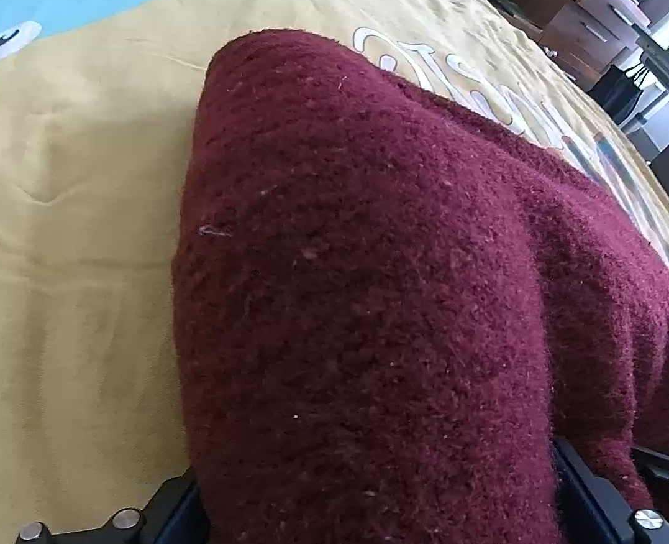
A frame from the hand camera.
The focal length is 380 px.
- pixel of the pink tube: not visible
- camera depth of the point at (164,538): 5.9 cm
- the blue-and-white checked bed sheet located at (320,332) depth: not in frame
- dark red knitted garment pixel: (380,316)
